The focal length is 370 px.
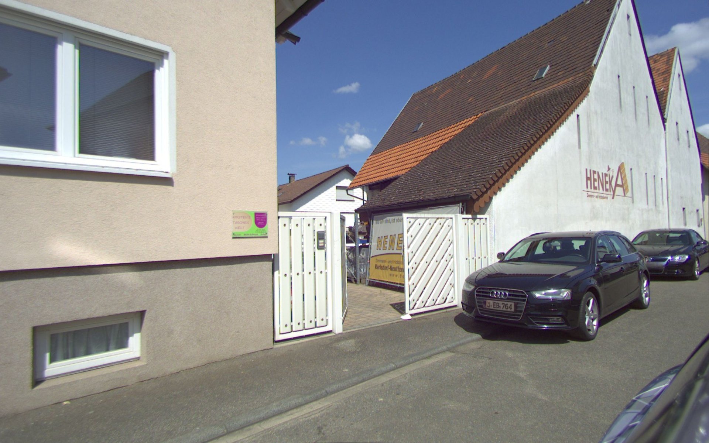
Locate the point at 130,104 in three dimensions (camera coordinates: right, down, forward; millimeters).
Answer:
(-2528, -1251, 4224)

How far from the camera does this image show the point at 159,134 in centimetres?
414

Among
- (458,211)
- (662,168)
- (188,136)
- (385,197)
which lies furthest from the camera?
(662,168)

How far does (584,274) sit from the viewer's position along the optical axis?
4995 millimetres

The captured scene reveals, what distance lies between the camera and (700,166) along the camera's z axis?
2146 centimetres

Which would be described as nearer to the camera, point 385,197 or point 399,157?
point 385,197

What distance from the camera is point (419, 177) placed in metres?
10.8

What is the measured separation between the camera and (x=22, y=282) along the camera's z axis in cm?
326

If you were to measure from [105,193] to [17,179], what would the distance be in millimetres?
660

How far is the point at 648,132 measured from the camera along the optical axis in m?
15.0

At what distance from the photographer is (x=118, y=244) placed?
374 centimetres

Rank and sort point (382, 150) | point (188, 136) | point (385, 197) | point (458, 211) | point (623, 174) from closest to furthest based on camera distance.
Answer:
point (188, 136)
point (458, 211)
point (385, 197)
point (623, 174)
point (382, 150)

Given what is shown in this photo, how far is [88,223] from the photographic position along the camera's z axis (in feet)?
11.8

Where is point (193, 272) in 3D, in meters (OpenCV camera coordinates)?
(-1.81, 0.61, 4.24)

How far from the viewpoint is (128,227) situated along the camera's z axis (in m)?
3.80

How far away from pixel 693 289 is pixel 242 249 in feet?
32.8

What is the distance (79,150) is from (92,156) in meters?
0.27

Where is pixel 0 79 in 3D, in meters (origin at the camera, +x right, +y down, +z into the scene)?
(-3.33, -1.27, 3.50)

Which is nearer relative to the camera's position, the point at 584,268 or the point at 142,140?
the point at 142,140

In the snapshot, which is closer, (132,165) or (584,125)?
(132,165)

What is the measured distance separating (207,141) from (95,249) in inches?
64.2

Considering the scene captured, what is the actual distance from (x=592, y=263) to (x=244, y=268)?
195 inches

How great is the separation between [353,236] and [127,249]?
7.62 meters
